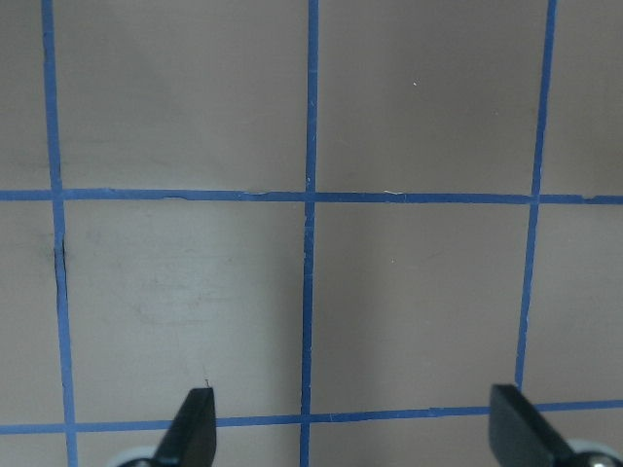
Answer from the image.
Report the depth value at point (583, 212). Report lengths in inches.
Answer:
19 in
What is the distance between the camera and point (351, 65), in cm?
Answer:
44 cm
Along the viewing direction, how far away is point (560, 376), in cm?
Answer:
51 cm
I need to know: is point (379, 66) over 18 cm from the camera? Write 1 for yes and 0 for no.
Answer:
1
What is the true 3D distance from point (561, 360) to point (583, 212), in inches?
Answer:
7 in
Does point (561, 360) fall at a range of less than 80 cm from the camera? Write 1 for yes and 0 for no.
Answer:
1
